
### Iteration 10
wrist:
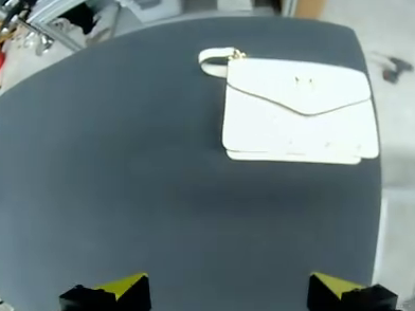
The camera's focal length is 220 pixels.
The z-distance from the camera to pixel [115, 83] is 377 millimetres.
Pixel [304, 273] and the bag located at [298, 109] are 231 millimetres apart.

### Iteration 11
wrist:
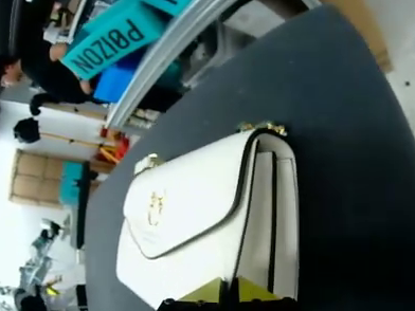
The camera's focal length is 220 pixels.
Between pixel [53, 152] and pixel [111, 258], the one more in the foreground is pixel [111, 258].
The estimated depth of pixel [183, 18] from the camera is 559 millimetres.
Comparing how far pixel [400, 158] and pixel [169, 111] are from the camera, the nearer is pixel [400, 158].
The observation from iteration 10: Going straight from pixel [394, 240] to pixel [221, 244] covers 1112 millimetres.
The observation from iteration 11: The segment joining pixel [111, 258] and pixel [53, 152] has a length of 3480 millimetres.

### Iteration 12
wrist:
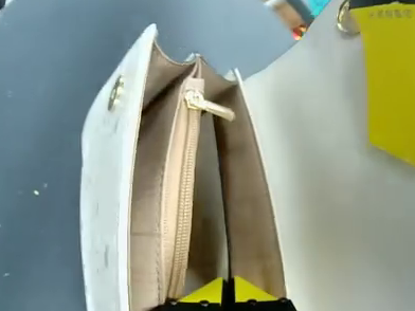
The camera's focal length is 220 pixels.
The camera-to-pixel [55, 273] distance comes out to 139 millimetres.
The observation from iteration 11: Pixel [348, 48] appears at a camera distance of 136 millimetres.
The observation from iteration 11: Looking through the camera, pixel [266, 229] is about 124 millimetres away.
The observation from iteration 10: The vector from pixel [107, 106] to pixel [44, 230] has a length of 297 millimetres.
